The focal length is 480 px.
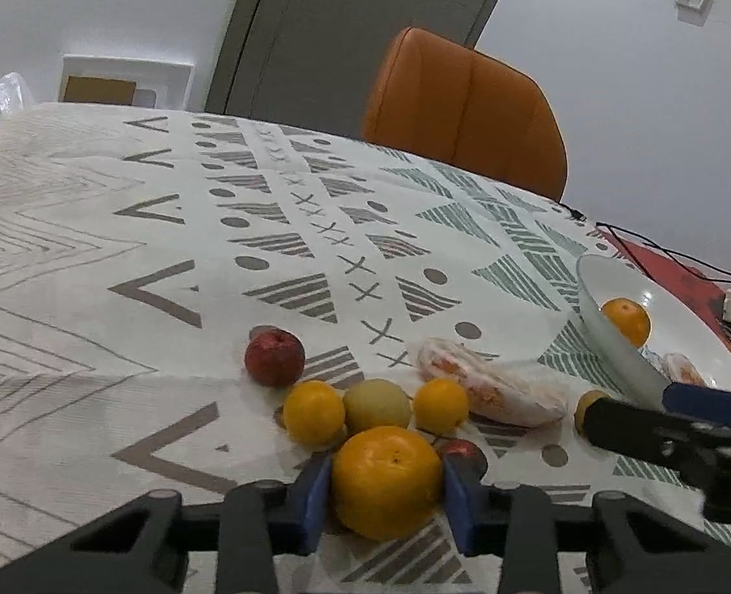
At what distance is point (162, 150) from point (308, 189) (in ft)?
0.406

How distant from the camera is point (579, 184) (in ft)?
4.086

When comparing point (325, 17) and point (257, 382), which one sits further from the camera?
point (325, 17)

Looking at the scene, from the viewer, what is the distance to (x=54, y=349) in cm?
16.5

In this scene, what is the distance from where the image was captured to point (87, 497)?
0.126 m

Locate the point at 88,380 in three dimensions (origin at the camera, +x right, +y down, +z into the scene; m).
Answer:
(-0.107, 0.029, 0.161)

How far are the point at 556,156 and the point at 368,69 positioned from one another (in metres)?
0.994

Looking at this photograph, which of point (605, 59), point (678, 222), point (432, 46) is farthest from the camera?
point (605, 59)

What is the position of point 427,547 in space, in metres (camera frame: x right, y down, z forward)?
(0.022, 0.091, 0.157)

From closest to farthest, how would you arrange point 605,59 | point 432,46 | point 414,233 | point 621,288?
1. point 414,233
2. point 621,288
3. point 432,46
4. point 605,59

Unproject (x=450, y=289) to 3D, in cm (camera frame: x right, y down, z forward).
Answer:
(5.6, -0.5, 31.4)

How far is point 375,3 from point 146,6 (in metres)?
0.775

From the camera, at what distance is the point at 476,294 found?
32.2 cm

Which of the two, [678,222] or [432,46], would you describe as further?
[678,222]

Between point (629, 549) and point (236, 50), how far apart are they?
1.706 metres

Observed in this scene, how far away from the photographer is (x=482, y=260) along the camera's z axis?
1.230 ft

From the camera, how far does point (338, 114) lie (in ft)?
5.593

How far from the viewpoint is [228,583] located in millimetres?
60

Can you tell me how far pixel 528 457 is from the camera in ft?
0.710

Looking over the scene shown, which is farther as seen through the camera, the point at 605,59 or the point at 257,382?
the point at 605,59

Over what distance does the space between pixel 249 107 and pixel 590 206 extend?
3.826ft

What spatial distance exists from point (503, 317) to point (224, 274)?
18.2 centimetres

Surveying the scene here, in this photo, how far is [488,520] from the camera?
0.094 meters
